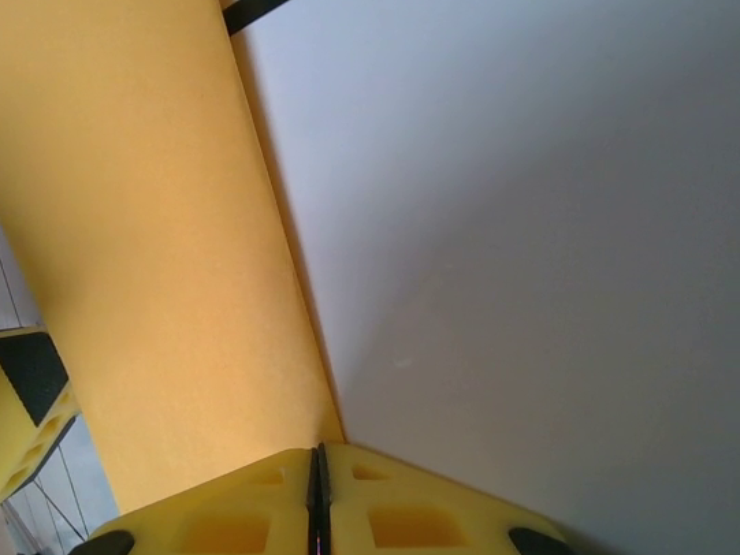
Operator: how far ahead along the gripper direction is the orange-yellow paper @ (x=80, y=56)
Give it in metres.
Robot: In the gripper's forward direction, the gap from the tips to the orange-yellow paper @ (x=80, y=56) measures 0.041 m.
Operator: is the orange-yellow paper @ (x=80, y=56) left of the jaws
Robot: yes
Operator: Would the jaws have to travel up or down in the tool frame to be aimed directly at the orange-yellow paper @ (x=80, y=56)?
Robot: In the end effector's frame, pointing straight at the orange-yellow paper @ (x=80, y=56) requires the gripper to move up.
